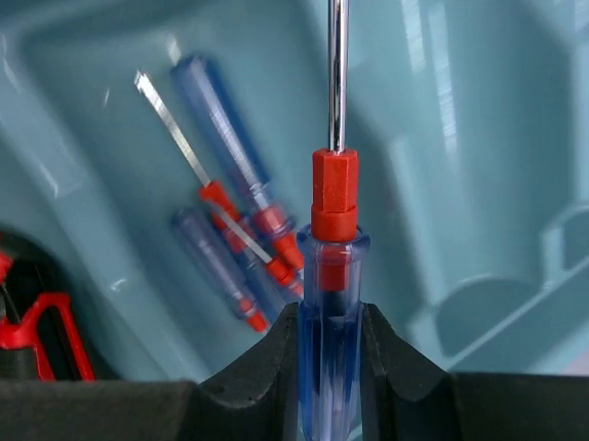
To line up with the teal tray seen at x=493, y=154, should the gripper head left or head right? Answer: right
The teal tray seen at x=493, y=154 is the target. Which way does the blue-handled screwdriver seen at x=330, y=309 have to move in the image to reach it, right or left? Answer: right
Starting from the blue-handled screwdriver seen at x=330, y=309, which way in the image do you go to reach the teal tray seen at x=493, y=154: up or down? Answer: up
